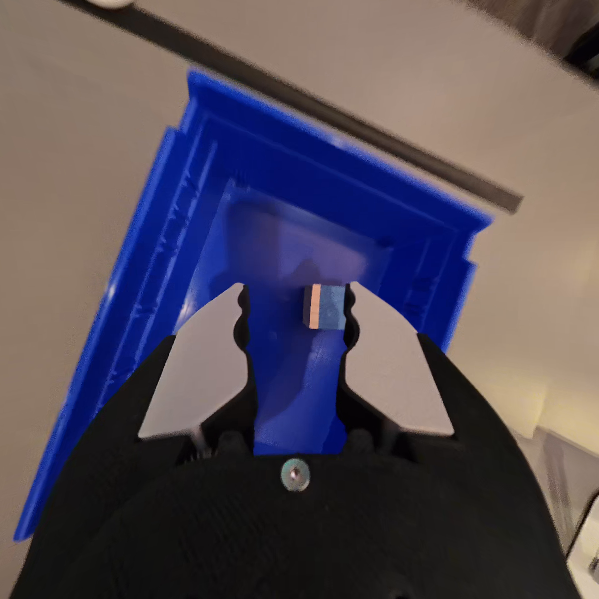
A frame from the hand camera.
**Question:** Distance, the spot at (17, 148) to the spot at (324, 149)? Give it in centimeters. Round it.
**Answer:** 27 cm

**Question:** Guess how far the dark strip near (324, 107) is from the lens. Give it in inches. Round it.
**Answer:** 10 in

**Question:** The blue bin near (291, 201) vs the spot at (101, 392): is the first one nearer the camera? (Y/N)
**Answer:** N

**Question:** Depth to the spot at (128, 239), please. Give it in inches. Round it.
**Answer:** 6 in

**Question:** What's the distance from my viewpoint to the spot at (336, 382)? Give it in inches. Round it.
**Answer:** 11 in

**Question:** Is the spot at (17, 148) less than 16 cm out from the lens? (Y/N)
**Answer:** N

